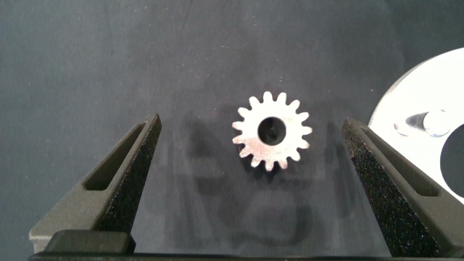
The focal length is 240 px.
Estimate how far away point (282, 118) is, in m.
0.13
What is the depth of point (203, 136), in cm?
15.1
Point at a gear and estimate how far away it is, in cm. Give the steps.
Position in the image: (268, 152)
Opposite edges: (249, 154), (299, 103)
Size in the image = sqrt((299 - 249)^2 + (154 - 103)^2) = 71 px
True size: about 3.9 cm
Distance = focal length * true size / size in the image = 240 * 3.9 / 71 = 13.2 cm
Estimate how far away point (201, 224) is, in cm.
15.3
